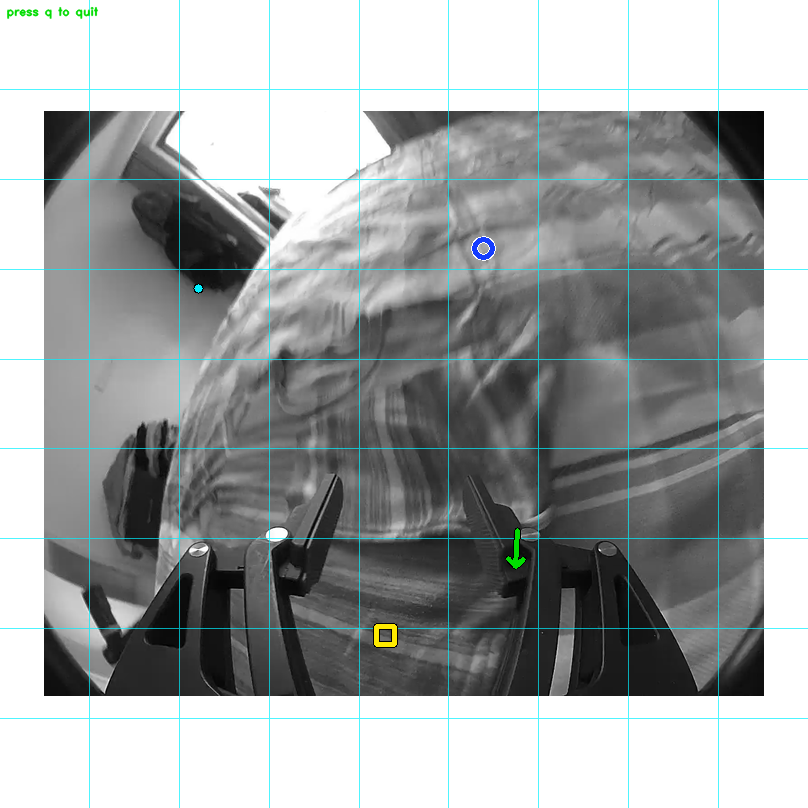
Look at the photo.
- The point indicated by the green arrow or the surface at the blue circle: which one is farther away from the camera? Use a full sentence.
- Of the point indicated by the green arrow and the surface at the blue circle, the more distant from the viewpoint is the surface at the blue circle.
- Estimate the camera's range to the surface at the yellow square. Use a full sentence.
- The estimated depth of the surface at the yellow square from the camera is 11.4 centimeters.
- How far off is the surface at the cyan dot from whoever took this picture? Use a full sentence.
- In camera coordinates, the surface at the cyan dot has a depth of 181.3 centimeters.
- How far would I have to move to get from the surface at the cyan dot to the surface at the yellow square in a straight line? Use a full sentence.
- As the crow flies, the surface at the cyan dot to the surface at the yellow square is 273.9 centimeters.
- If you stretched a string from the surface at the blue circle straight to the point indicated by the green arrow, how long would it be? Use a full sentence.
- In the real scene, the surface at the blue circle and the point indicated by the green arrow are separated by 25.8 centimeters, point to point.
